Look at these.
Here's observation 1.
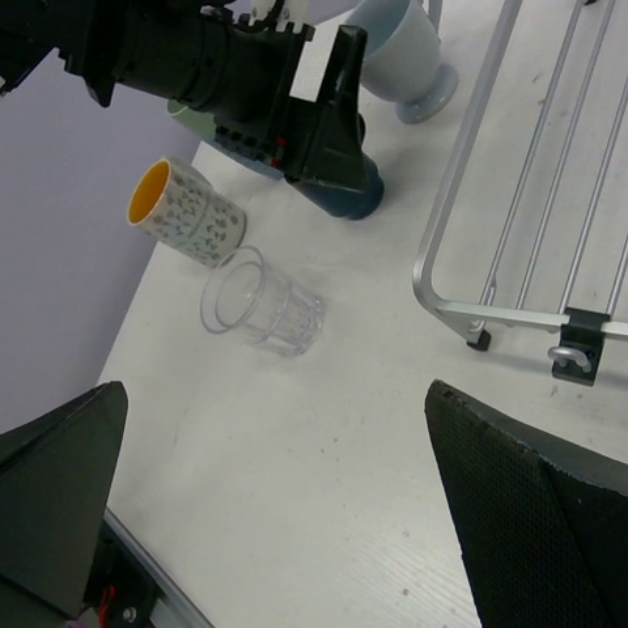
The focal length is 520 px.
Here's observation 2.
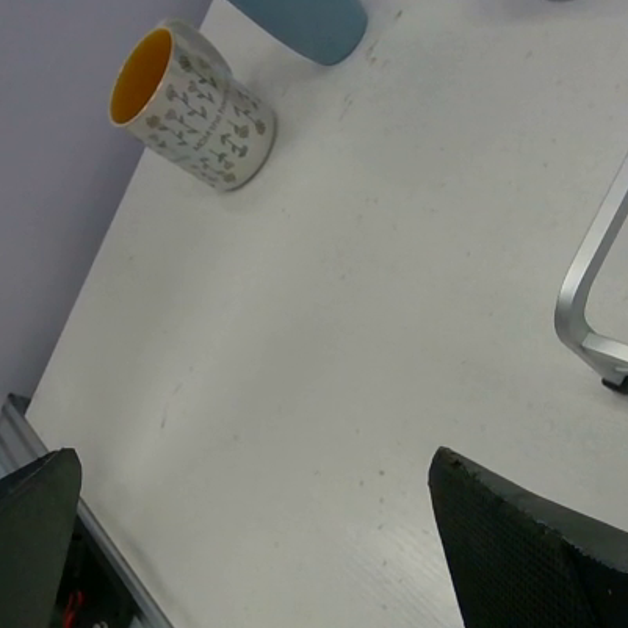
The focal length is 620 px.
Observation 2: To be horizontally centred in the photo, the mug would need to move right.
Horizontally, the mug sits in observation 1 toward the left.
